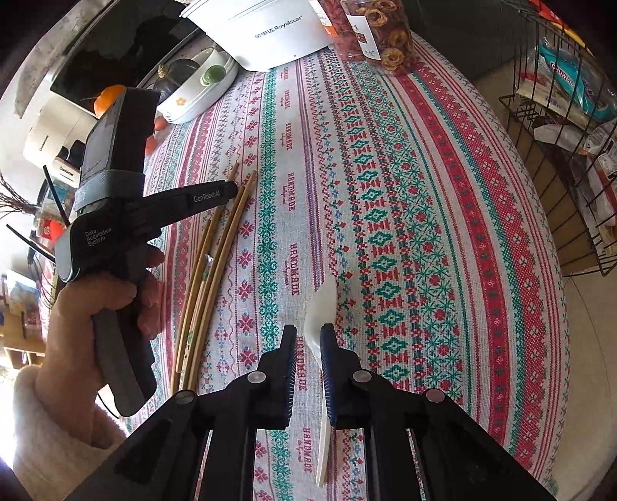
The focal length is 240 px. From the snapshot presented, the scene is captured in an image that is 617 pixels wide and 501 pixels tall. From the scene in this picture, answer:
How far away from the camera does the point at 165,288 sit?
25.2 centimetres

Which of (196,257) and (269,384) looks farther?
(196,257)

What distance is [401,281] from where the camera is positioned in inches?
5.70

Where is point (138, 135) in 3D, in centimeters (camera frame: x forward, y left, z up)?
(9.3, 10.0, 7.9)

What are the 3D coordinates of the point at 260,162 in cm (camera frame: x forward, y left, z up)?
(22.3, 5.2, 11.2)

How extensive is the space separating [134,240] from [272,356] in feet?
0.307

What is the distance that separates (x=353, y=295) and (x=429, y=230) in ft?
0.221

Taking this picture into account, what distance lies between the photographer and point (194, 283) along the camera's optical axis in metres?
0.219

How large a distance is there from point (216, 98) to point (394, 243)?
36.7 cm

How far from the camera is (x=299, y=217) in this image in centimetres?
18.8

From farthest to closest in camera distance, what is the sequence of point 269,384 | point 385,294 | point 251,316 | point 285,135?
point 285,135 > point 251,316 > point 385,294 > point 269,384

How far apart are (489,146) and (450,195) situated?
0.203 feet

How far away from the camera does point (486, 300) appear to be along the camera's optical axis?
0.374 ft

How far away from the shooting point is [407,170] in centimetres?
15.6

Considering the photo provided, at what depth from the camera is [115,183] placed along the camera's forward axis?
8.5 centimetres

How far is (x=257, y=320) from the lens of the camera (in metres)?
0.186

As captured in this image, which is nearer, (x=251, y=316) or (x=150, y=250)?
(x=150, y=250)

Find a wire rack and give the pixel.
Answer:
(567, 153)
